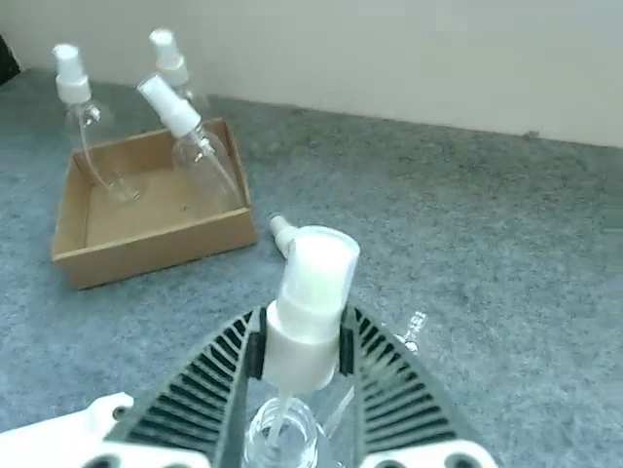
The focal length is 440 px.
From where the picture was taken, pixel <494, 302> is about 32 cm away.
In this image, pixel <398, 97> is behind pixel <187, 134> by roughly 16 cm.
The z-distance from the camera to pixel <404, 250> is 36 cm.
Pixel <100, 377> appears at a camera distance of 30 cm.
The distance between the camera and pixel <390, 65> comes out to 45 cm.
